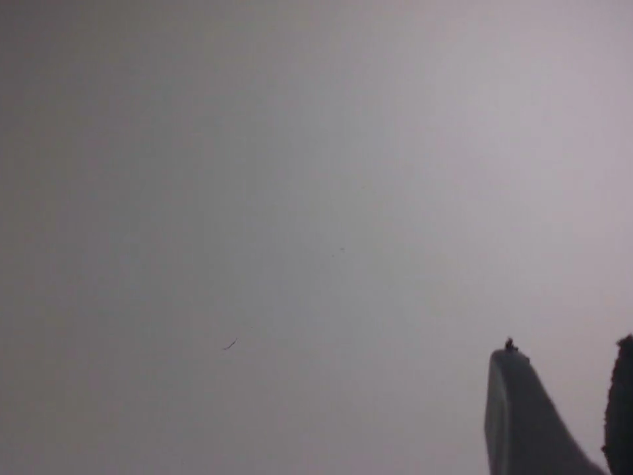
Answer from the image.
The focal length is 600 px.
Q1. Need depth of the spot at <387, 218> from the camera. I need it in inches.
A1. 24in

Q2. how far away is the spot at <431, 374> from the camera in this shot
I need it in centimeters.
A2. 55cm

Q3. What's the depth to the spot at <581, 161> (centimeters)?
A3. 61cm

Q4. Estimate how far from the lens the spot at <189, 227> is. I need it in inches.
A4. 24in

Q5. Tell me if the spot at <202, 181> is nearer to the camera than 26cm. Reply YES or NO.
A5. NO

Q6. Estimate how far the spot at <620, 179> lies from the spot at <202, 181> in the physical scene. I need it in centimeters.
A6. 43cm

